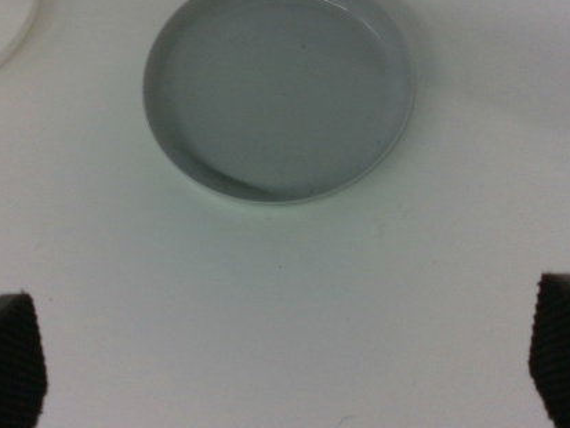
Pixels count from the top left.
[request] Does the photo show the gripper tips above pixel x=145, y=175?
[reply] no
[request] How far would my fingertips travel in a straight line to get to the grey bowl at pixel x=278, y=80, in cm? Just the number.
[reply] 35
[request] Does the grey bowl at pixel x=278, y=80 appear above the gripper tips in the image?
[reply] yes
